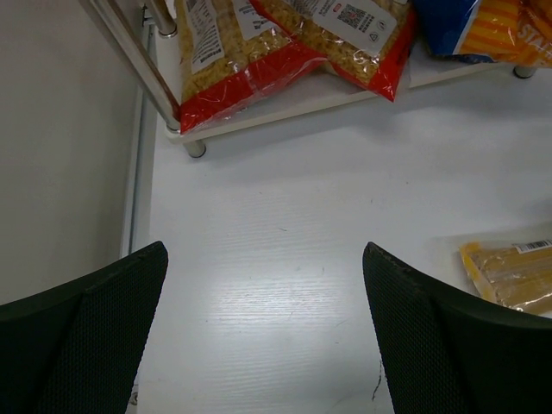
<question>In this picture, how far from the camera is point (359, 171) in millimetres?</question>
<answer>438</answer>
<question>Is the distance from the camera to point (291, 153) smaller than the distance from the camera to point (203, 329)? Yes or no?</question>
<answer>No.</answer>
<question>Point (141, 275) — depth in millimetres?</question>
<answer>120</answer>
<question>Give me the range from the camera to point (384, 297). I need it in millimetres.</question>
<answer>116</answer>
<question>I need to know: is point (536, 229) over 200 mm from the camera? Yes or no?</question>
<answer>Yes.</answer>
